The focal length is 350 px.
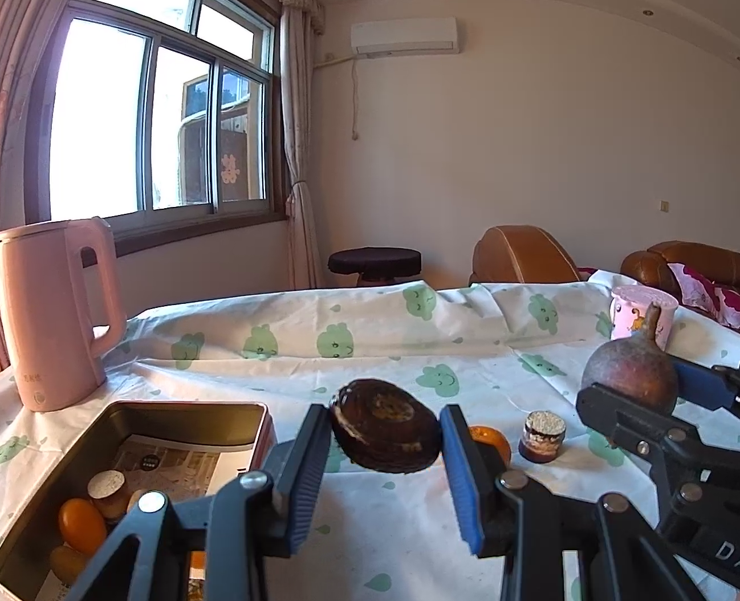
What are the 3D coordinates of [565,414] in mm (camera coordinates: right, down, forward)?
(177, 101, 267)

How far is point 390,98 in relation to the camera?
2291 millimetres

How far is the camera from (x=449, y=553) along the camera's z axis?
6.03 inches

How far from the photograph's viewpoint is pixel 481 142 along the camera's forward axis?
2238 millimetres

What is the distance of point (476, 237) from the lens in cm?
242.8

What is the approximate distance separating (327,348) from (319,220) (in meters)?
2.35

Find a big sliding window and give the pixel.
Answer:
[166,124]

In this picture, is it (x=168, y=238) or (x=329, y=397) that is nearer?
(x=329, y=397)

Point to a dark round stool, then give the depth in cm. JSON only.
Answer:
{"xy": [374, 262], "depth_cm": 205.8}

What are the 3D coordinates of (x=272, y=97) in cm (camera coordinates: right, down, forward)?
(-68.6, -141.7, 206.6)

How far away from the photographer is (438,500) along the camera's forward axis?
0.639ft

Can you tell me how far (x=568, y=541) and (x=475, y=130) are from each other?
261.7 cm

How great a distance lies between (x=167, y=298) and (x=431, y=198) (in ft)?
6.11

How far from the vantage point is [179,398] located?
315 millimetres

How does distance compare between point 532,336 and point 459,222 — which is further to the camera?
point 459,222

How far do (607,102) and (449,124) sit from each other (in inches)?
51.21

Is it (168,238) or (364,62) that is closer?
(168,238)

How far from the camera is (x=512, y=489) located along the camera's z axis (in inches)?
2.71

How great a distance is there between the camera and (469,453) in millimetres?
85
